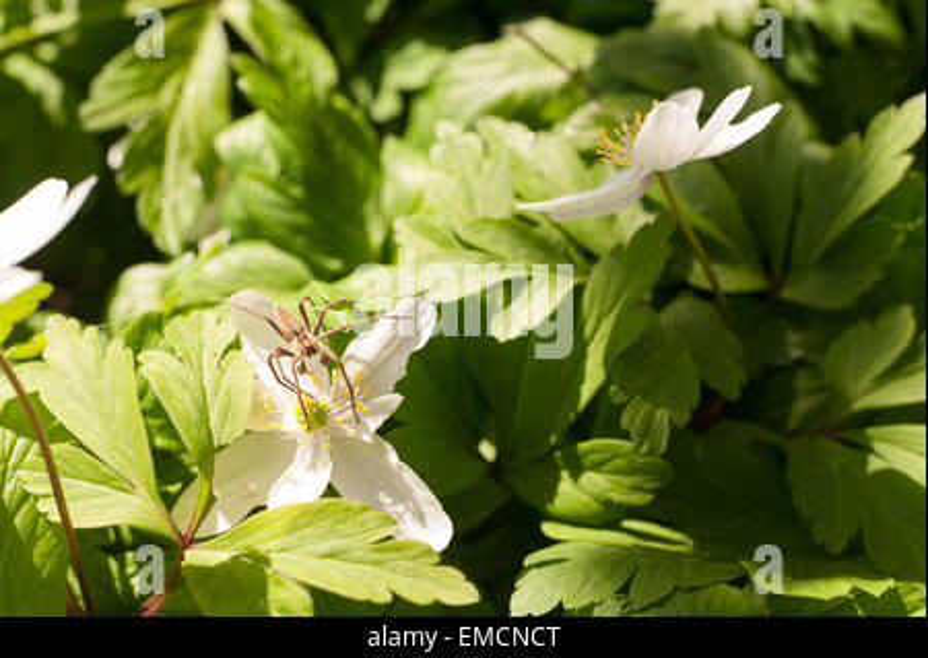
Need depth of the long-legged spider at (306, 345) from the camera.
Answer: 7.3 inches
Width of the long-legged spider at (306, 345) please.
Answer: 0.6 inches
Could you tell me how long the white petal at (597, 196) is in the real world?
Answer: 0.7 inches
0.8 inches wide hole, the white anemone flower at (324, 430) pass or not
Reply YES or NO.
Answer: NO
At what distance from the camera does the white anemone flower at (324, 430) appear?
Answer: 7.3 inches
